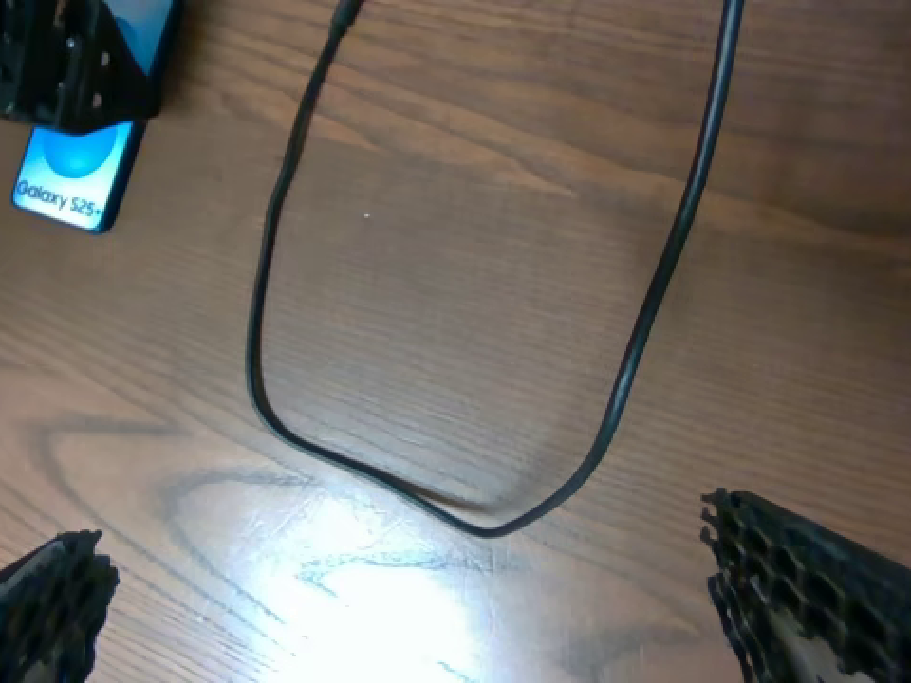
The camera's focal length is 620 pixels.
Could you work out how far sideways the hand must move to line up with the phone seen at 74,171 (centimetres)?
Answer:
Seen from the wrist camera, the phone seen at 74,171 is offset from the fingertips by 18.4 centimetres left.
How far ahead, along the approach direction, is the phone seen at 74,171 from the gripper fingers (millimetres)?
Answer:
The forward offset of the phone seen at 74,171 from the gripper's fingertips along the approach axis is 297 millimetres.
